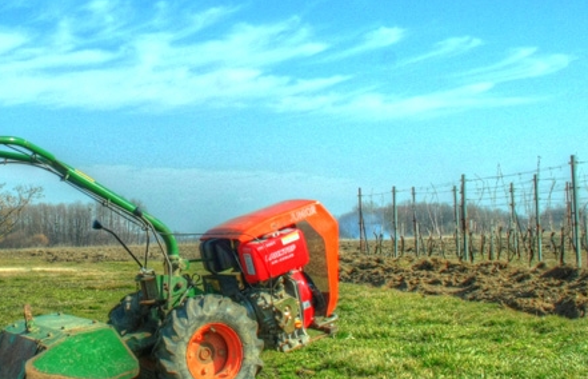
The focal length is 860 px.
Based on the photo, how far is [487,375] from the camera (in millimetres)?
7807

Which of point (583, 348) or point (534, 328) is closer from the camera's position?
point (583, 348)

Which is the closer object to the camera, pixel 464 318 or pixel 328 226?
pixel 328 226

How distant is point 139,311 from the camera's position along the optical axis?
7.96 meters

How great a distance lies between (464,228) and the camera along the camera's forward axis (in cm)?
2490

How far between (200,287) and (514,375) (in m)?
2.92

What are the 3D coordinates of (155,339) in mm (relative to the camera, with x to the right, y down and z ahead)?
(-1185, 1284, 7233)

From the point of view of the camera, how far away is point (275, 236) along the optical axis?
7.96 meters

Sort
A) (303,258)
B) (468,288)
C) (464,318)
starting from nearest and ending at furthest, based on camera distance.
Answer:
(303,258) < (464,318) < (468,288)

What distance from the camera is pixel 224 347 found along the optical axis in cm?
735

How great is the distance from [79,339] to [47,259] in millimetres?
42007

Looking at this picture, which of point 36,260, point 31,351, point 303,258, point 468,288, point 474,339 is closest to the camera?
point 31,351

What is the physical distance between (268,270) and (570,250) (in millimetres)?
24002

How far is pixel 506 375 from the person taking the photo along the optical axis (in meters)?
7.81

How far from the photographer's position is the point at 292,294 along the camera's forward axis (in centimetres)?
824

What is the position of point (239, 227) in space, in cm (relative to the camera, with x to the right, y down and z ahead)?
(-51, 36, 796)

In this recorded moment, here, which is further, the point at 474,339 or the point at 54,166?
the point at 474,339

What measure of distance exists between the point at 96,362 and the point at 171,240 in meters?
1.52

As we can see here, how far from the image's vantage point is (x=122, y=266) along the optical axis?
34.2m

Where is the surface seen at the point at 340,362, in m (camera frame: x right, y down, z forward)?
(0.46, 1.75, 8.79)

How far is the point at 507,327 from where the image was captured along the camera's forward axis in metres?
11.2

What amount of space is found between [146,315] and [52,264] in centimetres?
3186

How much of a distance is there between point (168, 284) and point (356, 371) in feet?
6.65
